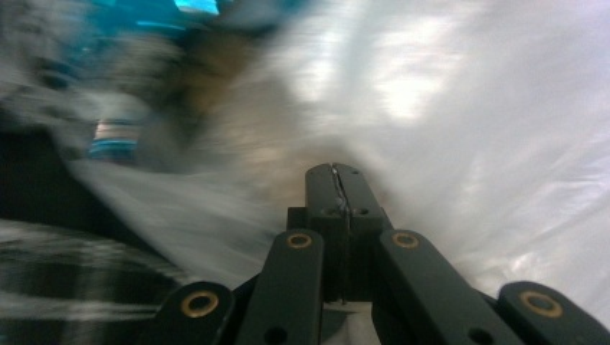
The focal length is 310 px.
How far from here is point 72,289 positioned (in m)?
0.149

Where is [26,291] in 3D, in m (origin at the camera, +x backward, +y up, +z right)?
(-0.144, -0.055, -0.129)

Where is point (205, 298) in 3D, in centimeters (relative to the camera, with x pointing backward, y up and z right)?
(-5.8, -2.3, -1.8)

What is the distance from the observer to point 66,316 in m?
0.147

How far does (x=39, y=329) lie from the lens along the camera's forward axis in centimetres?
14.3

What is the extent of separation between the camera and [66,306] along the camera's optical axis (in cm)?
14.7

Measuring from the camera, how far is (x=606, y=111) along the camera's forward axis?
0.473 feet

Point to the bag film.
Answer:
[468, 108]

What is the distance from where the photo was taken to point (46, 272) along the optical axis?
14.8 cm

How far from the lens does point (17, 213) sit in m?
0.152

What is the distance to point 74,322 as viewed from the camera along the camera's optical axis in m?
0.147

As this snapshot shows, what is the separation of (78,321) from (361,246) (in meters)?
0.149
